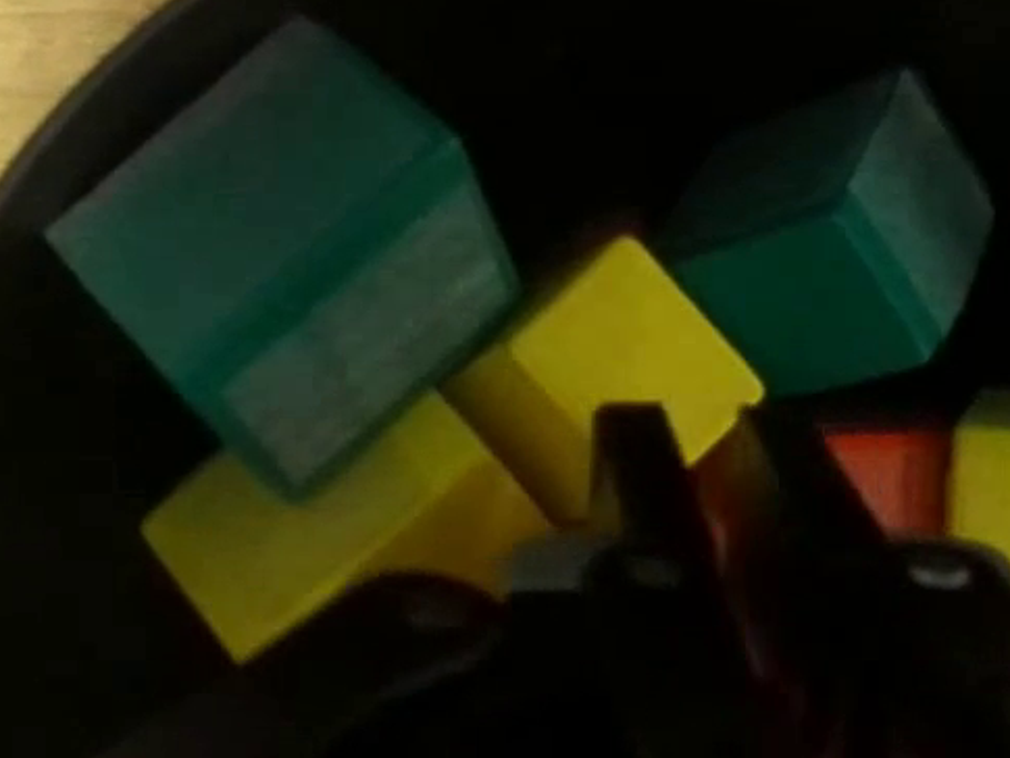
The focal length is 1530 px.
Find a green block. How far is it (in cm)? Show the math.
Location: (284, 248)
Endpoints: (163, 374), (446, 127)
Apparent size = sqrt((446 - 163)^2 + (374 - 127)^2) = 376 px
True size ≈ 4.0 cm
Depth = focal length * true size / apparent size = 1530 * 4.0 / 376 = 16.3 cm
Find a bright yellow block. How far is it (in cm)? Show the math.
Location: (607, 342)
Endpoints: (512, 471), (696, 311)
Apparent size = sqrt((696 - 512)^2 + (471 - 311)^2) = 244 px
True size ≈ 3.1 cm
Depth = focal length * true size / apparent size = 1530 * 3.1 / 244 = 19.4 cm
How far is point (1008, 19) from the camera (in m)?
0.174
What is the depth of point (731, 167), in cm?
20.4
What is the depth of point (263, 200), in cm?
16.5
